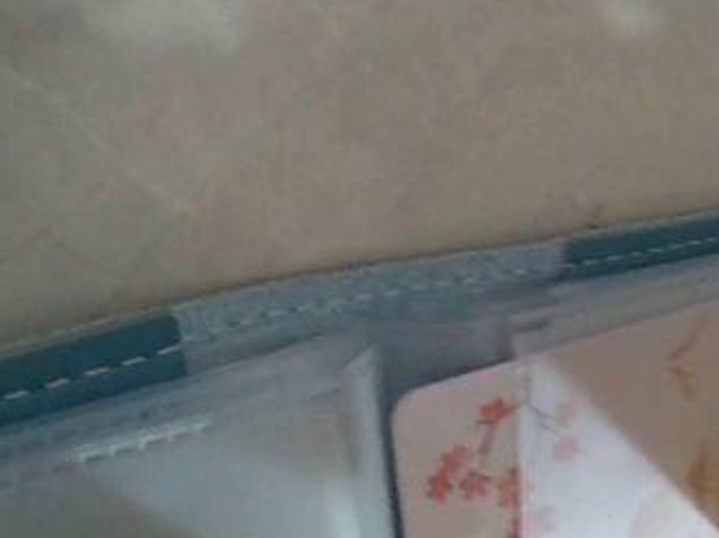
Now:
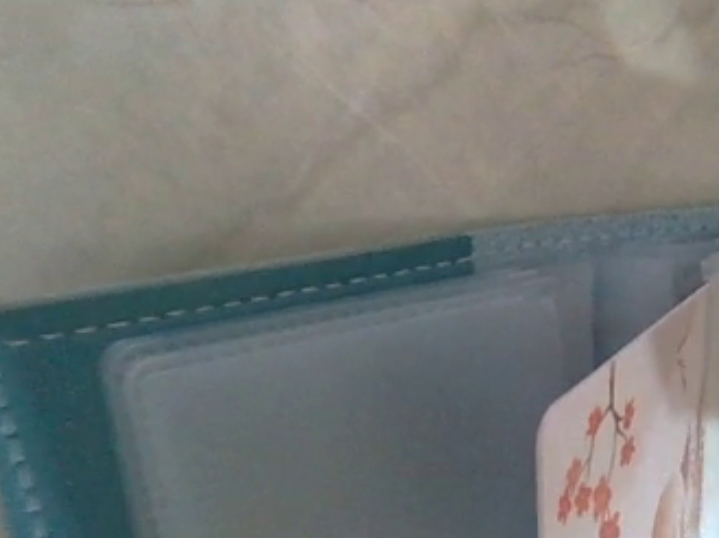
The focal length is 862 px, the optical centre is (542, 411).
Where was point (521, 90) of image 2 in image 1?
[252, 23]
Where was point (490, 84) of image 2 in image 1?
[200, 9]
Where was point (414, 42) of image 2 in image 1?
out of view
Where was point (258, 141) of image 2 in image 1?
out of view
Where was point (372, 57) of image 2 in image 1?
out of view
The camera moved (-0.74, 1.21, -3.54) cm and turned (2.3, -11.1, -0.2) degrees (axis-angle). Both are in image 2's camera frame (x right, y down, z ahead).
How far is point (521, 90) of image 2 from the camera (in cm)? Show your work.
Same point in image 1: (252, 23)
Lens distortion: small
With the camera's turn undone = (252, 23) rotated by (-2.3, 11.1, 0.2) degrees = (433, 79)
Disparity in x = 433 − 521 = -88 px
Pixels from centre = 433 − 542 = -109 px
Depth = (focal length × move right − pixels from centre × move ahead) / disparity = (862 × (-0.74) − (-109) × (-3.54)) / (-88) = (-637.88 − 385.86) / (-88) = -1023.74 / (-88) = 11.6 cm
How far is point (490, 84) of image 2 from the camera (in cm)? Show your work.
Same point in image 1: (200, 9)
Lens distortion: small
With the camera's turn undone = (200, 9) rotated by (-2.3, 11.1, 0.2) degrees = (387, 70)
Disparity in x = 387 − 490 = -103 px
Pixels from centre = 387 − 542 = -155 px
Depth = (focal length × move right − pixels from centre × move ahead) / disparity = (862 × (-0.74) − (-155) × (-3.54)) / (-103) = (-637.88 − 548.7) / (-103) = -1186.58 / (-103) = 11.5 cm
